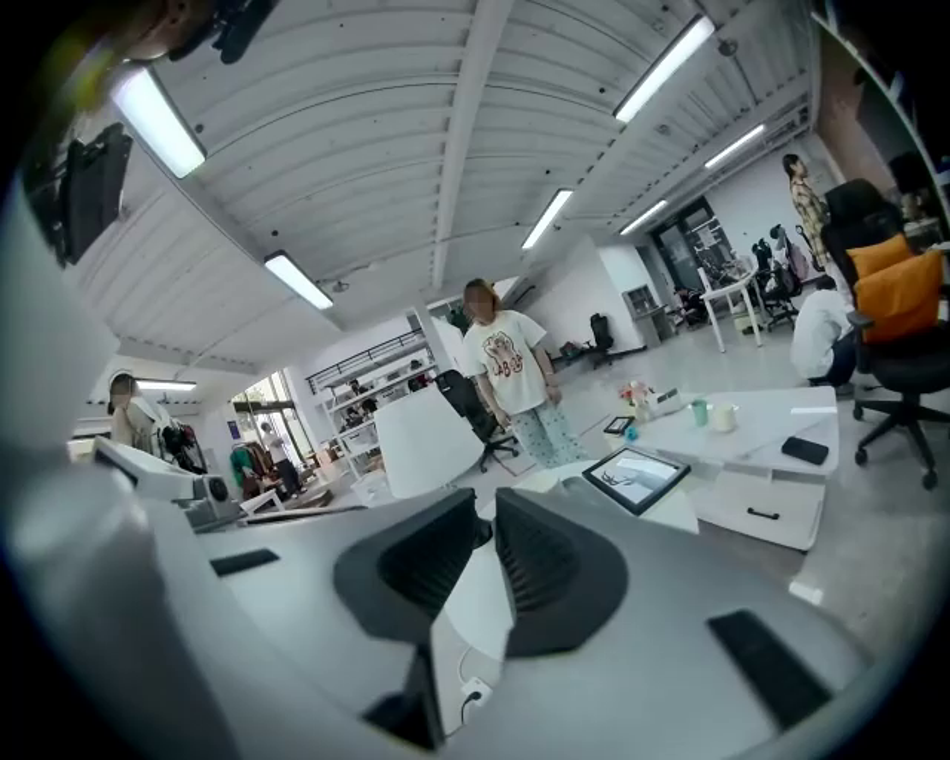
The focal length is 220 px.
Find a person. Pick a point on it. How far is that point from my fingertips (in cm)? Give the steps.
Where the fingertips would meet: at (468, 482), depth ~ 10.7 cm
Person: at (508, 371), depth ~ 134.6 cm
Forward = object depth - fingertip depth = 134.6 - 10.7 = 123.9 cm
Right of the fingertips ~ 16.3 cm
Down from the fingertips ~ -8.8 cm
Total distance = sqrt(forward**2 + right**2 + down**2) = sqrt(123.9**2 + 16.3**2 + (-8.8)**2) = 125.3 cm
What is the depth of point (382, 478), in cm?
292.3
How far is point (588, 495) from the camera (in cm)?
43.7
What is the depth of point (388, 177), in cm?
149.6
